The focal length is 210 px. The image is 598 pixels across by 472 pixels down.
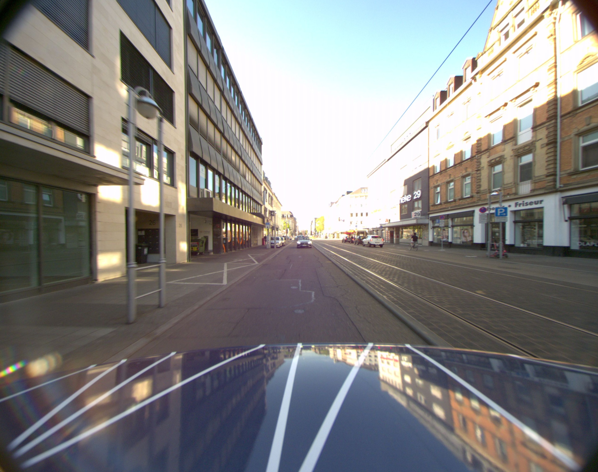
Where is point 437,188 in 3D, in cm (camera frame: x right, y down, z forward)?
(1706, -621, 2603)

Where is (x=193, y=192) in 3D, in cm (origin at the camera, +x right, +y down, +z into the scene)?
(-653, -280, 1289)

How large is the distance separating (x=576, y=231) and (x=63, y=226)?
2999cm

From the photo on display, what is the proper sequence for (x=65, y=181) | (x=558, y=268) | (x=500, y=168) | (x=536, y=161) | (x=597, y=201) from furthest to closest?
(x=500, y=168) → (x=536, y=161) → (x=597, y=201) → (x=558, y=268) → (x=65, y=181)

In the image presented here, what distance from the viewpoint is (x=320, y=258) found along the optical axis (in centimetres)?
1439

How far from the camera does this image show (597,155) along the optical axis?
1201 cm

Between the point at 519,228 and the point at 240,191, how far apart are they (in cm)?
2475

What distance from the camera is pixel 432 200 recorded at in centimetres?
2669

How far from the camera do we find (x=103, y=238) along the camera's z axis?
700cm

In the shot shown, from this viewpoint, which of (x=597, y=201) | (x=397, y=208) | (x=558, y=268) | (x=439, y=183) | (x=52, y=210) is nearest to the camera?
(x=52, y=210)

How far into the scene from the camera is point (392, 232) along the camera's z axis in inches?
1557

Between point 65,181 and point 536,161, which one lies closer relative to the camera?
point 65,181

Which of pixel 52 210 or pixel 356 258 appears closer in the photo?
pixel 52 210

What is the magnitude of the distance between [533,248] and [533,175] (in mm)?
5126

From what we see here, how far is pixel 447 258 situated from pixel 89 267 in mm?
18264

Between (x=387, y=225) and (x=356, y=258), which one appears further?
(x=387, y=225)

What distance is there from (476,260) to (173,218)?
1775 cm

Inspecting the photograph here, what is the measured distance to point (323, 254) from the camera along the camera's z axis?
54.3 ft

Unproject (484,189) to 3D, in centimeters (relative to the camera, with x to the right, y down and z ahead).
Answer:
(1643, -438, 1876)

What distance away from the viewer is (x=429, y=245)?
89.6 ft

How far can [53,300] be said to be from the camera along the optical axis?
5.45m

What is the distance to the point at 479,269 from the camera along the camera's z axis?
30.1 feet

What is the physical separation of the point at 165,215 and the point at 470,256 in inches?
775
